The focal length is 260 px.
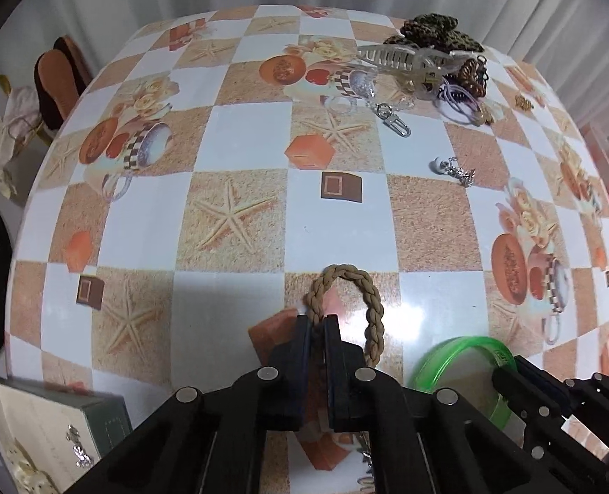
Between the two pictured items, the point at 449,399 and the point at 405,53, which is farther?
the point at 405,53

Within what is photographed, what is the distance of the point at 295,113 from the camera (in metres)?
0.176

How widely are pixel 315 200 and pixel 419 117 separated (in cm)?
12.3

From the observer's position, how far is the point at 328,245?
0.145m

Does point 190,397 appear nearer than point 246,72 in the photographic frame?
Yes

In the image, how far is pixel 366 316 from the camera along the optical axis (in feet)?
0.437

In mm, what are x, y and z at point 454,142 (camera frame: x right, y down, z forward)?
(122, -87, 178)

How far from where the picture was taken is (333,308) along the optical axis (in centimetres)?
13.4

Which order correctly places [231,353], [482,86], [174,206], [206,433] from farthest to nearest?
[482,86], [174,206], [231,353], [206,433]

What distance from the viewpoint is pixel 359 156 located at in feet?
0.543

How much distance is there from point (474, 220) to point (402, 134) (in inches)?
3.25

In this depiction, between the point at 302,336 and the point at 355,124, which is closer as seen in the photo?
the point at 302,336

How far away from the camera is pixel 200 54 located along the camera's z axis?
205mm

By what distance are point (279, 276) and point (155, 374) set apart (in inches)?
3.65

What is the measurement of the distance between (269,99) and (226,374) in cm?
19.2

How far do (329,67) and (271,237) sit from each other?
17.5cm

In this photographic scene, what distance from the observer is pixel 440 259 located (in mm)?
145

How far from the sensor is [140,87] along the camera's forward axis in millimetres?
187

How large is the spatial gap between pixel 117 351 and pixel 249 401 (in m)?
0.114

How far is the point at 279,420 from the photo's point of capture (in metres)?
0.062

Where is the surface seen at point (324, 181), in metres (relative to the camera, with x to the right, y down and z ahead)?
(0.012, -0.041, 0.158)

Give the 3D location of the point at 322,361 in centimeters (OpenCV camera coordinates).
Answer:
(0.9, 5.8, 12.5)

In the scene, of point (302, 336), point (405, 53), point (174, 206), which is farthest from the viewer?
point (405, 53)
